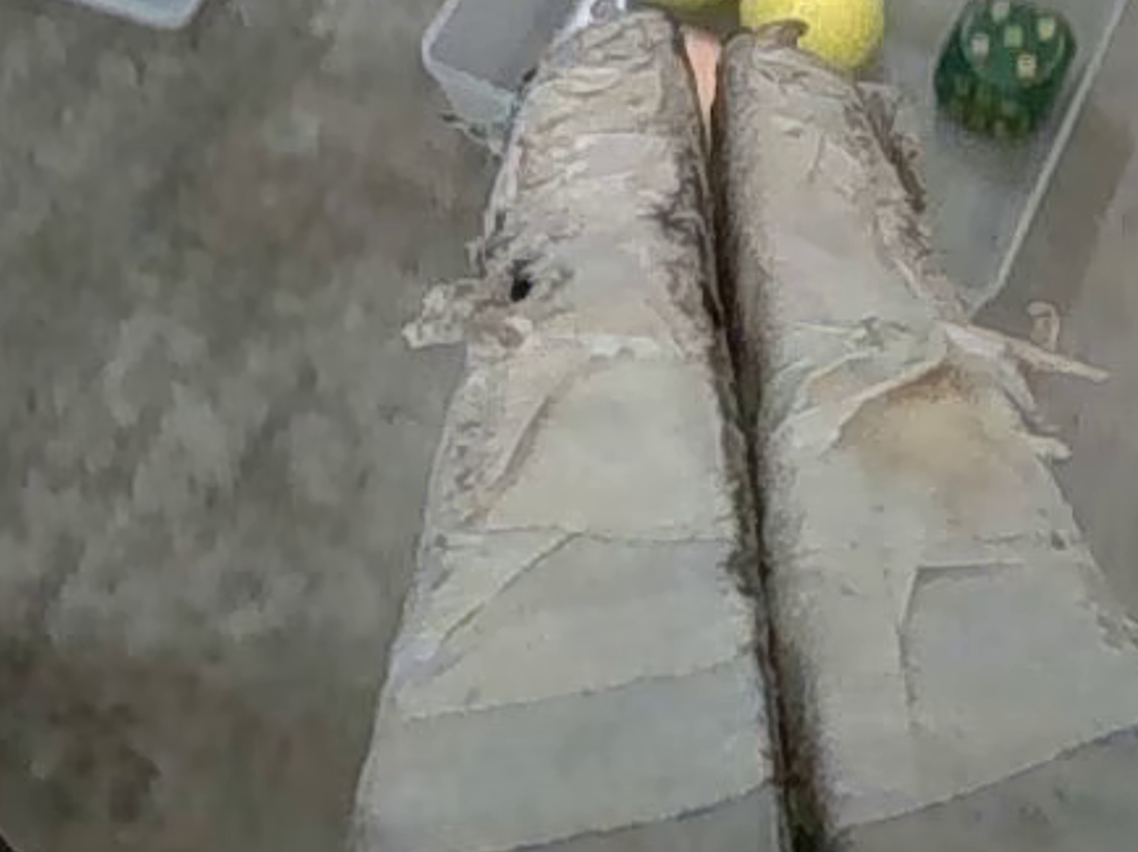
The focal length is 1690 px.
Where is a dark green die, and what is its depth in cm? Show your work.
Pixel: (1002, 58)
Edge pixels: (982, 135), (1026, 1)
Span in the image = √((1026 - 982)² + (135 - 1)²) = 141 px
Actual span ≈ 6.2 cm
Depth = focal length · actual span / span in the image = 1690 · 6.2 / 141 = 74.3 cm
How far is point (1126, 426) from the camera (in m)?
0.714
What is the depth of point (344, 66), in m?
0.820
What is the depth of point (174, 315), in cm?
76.5
